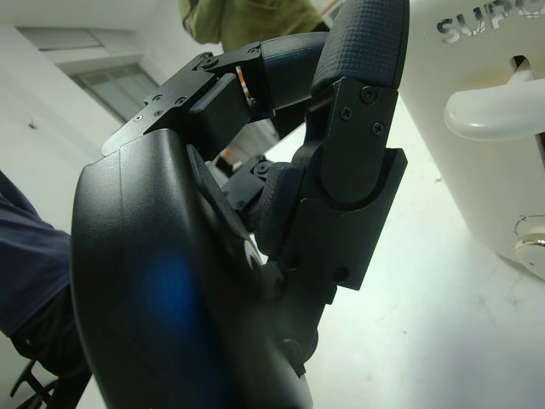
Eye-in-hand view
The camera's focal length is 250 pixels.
> Give an estimate of the distance between the lever located at 495,112 and the surface at 409,217. Reply in plain English.
It's about 6.8 inches.
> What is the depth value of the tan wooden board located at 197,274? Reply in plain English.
I don't see any tan wooden board in this image.
> In this picture, how far from the camera is the surface at 421,166? Reply in plain English.
Depth: 10.0 inches.
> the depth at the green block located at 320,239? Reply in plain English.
This image doesn't seem to have a green block in it.
